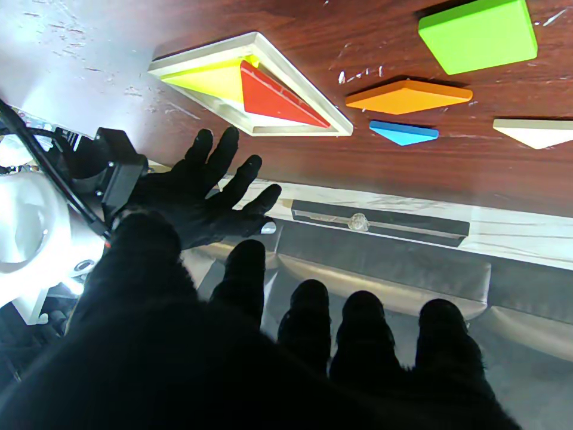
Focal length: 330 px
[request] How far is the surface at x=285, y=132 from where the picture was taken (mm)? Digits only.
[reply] 391
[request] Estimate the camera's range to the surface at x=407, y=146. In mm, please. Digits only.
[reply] 364
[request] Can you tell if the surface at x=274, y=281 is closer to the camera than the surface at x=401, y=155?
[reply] no
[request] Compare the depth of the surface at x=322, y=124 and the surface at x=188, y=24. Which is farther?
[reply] surface at x=322, y=124
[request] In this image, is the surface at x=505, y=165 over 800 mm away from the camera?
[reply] no
